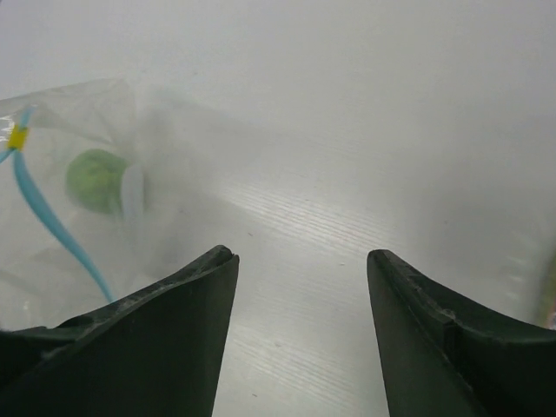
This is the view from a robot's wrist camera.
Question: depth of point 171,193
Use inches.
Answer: Looks like 18.1 inches.

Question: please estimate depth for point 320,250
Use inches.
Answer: Point 320,250 sits about 15.7 inches away.

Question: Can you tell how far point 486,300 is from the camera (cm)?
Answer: Roughly 34.1 centimeters from the viewpoint.

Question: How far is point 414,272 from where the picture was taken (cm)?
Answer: I'd estimate 10.9 centimeters.

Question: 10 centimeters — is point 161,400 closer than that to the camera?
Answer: yes

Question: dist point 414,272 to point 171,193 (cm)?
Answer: Straight line: 39.0 centimeters.

